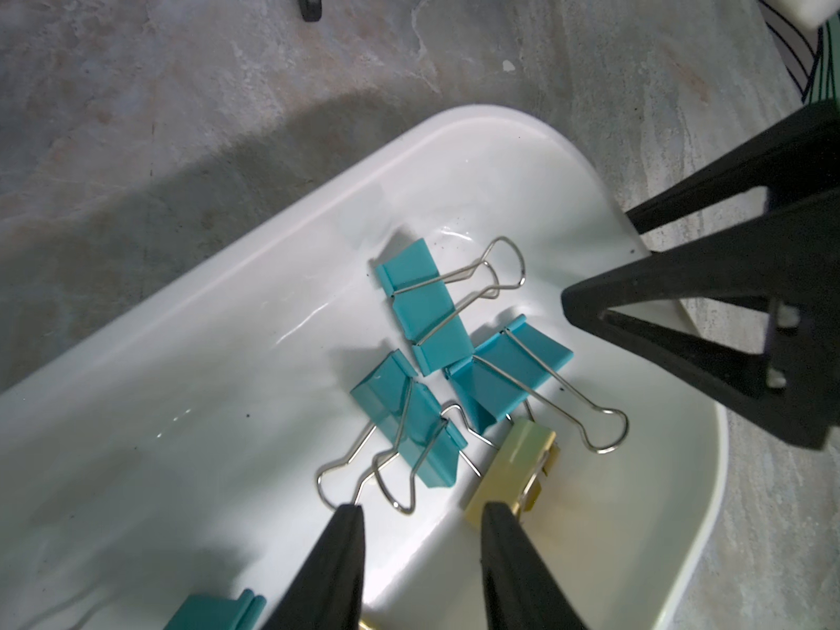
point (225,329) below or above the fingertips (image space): above
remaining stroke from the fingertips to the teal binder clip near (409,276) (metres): 0.08
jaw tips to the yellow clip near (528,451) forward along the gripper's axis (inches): 2
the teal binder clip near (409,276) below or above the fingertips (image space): above
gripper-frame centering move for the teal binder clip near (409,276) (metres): left 0.01, up 0.04
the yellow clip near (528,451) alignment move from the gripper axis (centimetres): right 5, down 3
